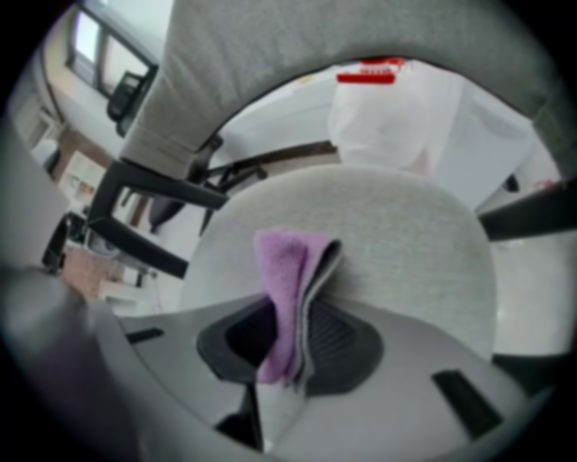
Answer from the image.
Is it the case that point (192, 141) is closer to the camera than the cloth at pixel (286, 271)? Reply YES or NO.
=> NO
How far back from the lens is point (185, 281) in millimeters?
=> 196 millimetres
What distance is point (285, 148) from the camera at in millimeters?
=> 807 millimetres
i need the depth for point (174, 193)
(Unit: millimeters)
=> 190 millimetres
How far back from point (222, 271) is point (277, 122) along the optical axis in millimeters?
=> 470 millimetres
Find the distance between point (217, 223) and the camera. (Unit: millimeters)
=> 205 millimetres
